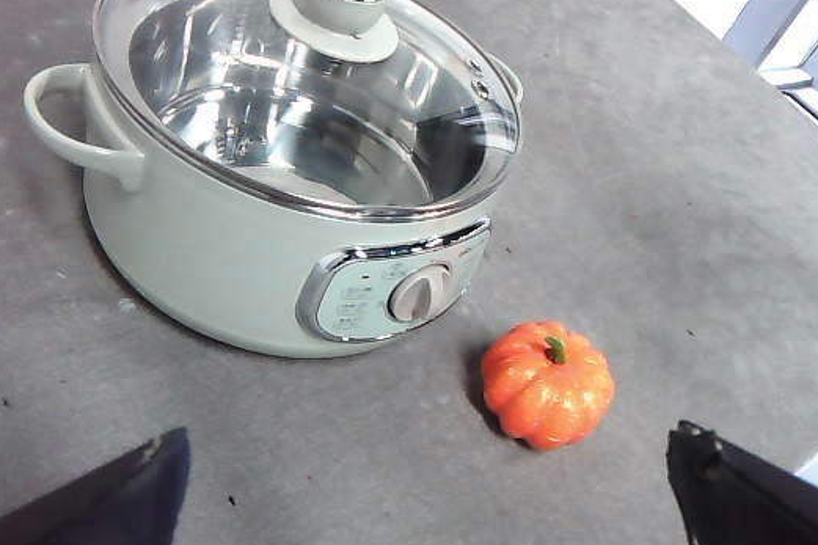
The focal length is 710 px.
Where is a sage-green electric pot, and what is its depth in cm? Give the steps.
Pixel: (217, 256)
Edges: (94, 7), (466, 288)
Apparent size = √((466 - 94)² + (288 - 7)²) = 466 px
Physical size ≈ 24.7 cm
Depth = focal length · physical size / apparent size = 710 · 24.7 / 466 = 37.6 cm
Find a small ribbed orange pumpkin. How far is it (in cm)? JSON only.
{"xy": [547, 384], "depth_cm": 43.1}
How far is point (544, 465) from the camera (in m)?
0.452
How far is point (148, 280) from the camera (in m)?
0.393
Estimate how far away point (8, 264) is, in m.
0.419
